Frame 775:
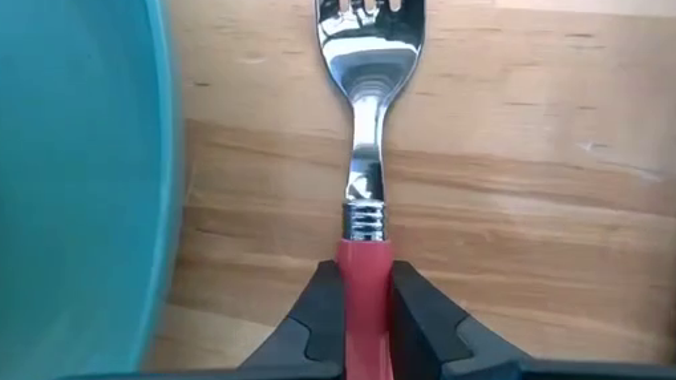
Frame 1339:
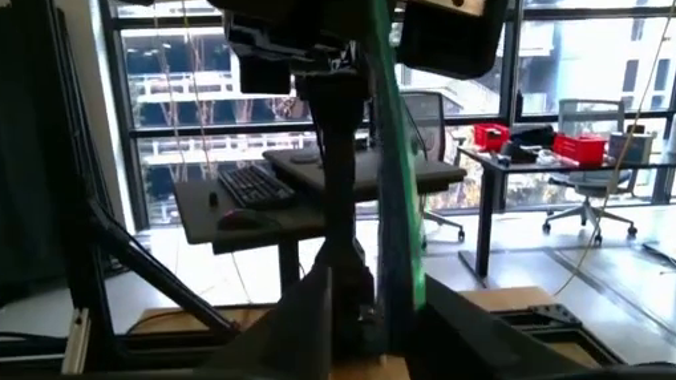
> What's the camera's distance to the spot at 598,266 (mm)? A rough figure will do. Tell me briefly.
Estimated at 3057 mm.
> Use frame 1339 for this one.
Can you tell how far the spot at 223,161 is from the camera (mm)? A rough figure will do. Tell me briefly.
3642 mm, roughly.
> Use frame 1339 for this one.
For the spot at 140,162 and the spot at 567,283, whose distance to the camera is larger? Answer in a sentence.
That would be the spot at 140,162.
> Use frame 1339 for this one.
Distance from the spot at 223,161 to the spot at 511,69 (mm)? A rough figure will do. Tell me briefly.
~2548 mm
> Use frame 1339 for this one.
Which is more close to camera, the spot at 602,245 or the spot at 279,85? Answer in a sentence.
I'd say the spot at 279,85.
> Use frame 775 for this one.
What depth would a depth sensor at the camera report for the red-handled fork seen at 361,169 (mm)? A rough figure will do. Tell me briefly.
102 mm or so.
